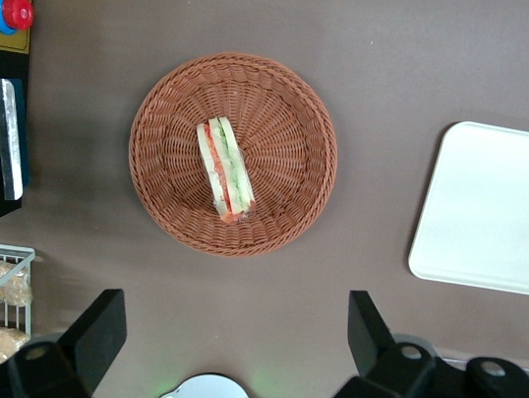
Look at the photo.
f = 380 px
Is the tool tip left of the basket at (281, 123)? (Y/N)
Y
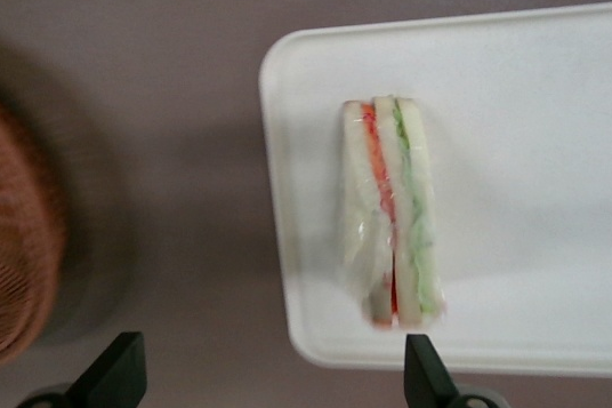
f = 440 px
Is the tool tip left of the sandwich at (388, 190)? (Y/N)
Y
